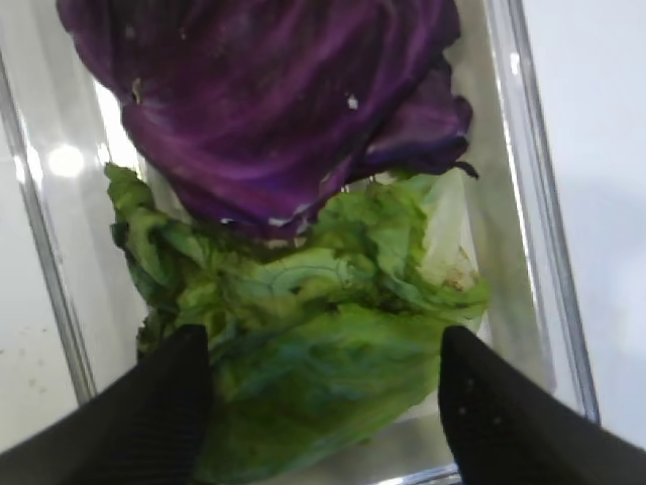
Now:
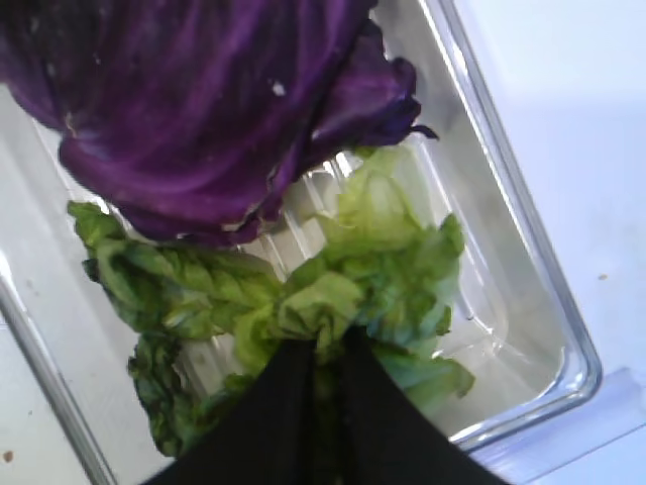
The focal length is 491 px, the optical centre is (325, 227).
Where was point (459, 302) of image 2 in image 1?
hidden
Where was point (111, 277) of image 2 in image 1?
[144, 248]
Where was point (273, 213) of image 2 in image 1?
[314, 217]
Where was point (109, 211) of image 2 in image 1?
[146, 179]
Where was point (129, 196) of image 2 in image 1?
[187, 173]
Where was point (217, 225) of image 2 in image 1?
[265, 218]
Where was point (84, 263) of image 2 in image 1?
[112, 226]
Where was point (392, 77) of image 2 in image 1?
[454, 114]
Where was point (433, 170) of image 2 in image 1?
[461, 205]
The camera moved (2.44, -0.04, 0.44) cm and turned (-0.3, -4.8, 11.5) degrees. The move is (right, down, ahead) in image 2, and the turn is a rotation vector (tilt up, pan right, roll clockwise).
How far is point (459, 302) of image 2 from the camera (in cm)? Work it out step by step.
Match in image 1: hidden, so can't triangulate
Estimated depth ~ 18.1 cm
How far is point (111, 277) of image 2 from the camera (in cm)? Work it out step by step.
Match in image 1: (144, 248)
Lens distortion: small
With the camera's turn undone = (144, 248) rotated by (0.3, 4.8, -11.5) degrees = (196, 276)
Parallax in x = 196 - 111 = 85 px
Pixels from centre = 196 - 325 = -129 px
Depth = (focal length * move right - pixels from centre * move ahead) / parallax = (491 * 2.44 - (-129) * 0.44) / 85 = (1198.04 - (-56.76)) / 85 = 1254.8 / 85 = 14.8 cm
